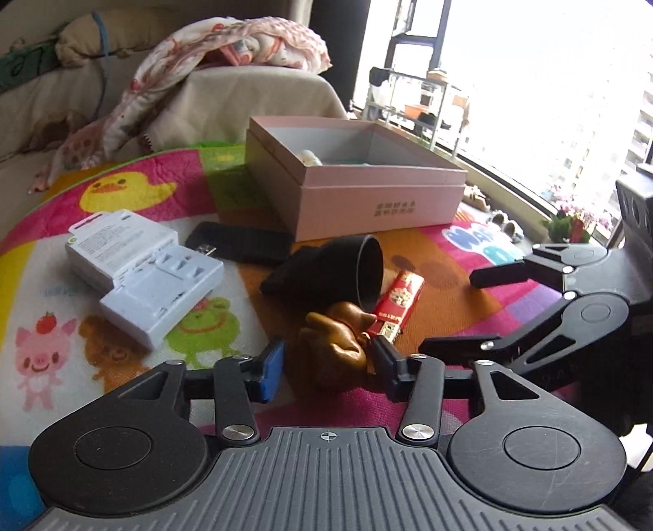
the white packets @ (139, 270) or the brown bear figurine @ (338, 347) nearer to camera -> brown bear figurine
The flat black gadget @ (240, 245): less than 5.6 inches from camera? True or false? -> false
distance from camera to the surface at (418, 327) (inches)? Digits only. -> 7.9
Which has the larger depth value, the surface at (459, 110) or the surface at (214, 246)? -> surface at (459, 110)
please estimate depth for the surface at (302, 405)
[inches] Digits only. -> 5.7
